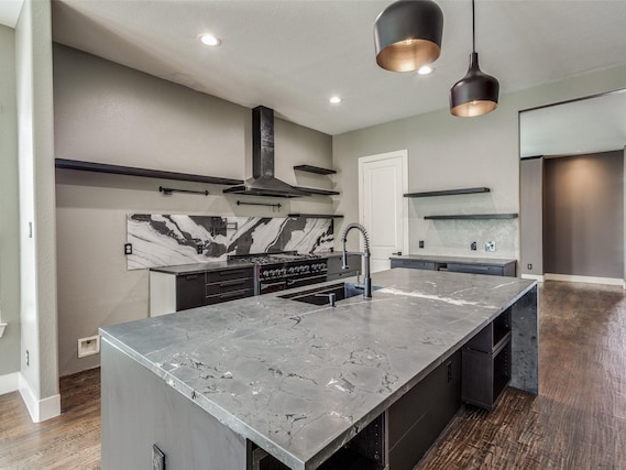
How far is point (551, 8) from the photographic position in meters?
2.30

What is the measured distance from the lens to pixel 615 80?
3148mm

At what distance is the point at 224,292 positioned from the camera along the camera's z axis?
10.8 feet

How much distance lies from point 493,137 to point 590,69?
103 centimetres

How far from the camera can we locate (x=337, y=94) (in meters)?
3.85

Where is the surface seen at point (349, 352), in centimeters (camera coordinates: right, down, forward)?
(12, 38, 106)

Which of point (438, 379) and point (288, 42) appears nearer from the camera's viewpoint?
point (438, 379)

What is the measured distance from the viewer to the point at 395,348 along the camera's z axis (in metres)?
1.09

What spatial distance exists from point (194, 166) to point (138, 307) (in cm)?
158

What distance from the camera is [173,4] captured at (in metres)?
2.34

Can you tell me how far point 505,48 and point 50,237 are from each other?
383cm

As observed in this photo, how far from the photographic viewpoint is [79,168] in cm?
283

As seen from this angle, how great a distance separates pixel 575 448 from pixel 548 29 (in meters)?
2.91

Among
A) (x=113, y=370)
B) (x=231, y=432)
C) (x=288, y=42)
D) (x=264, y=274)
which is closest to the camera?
(x=231, y=432)

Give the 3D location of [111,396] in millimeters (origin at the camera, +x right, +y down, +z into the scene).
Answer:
(-786, 633, 1329)

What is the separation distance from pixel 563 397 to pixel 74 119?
445 cm

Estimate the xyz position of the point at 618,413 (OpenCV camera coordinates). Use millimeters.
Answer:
(2007, 1168, 2130)

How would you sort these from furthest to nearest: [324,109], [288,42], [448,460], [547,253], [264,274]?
1. [547,253]
2. [324,109]
3. [264,274]
4. [288,42]
5. [448,460]

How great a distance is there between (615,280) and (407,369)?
327 inches

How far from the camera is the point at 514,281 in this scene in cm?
234

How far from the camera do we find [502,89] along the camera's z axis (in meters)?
3.69

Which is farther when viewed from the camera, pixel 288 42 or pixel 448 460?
pixel 288 42

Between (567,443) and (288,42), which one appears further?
(288,42)
